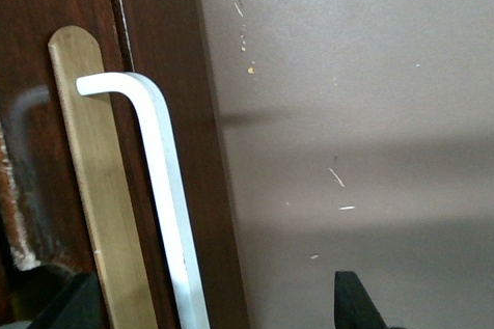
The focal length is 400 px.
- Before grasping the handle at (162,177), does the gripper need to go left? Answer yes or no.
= Yes.
